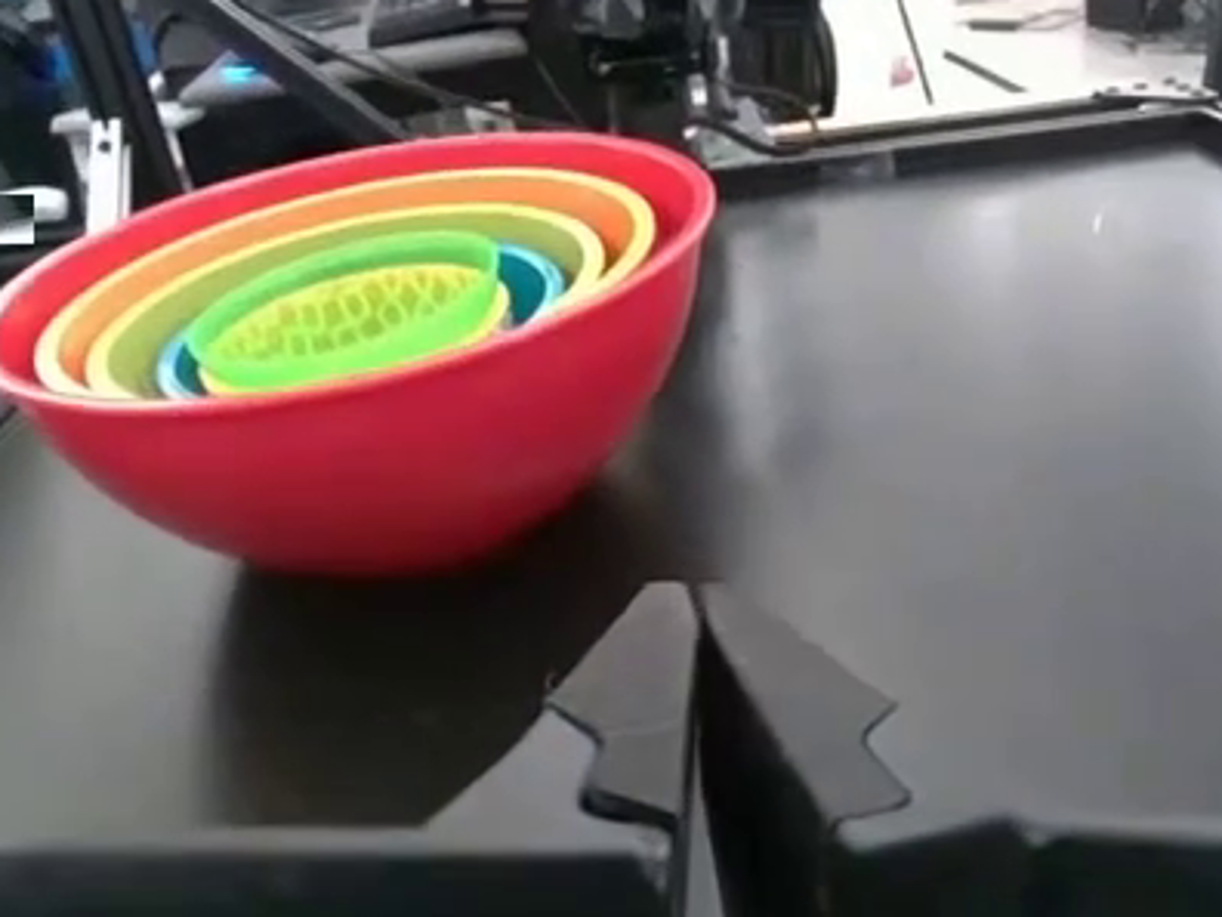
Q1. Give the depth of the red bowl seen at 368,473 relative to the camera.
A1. About 11.1 in

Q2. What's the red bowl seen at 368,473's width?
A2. About 7.7 in

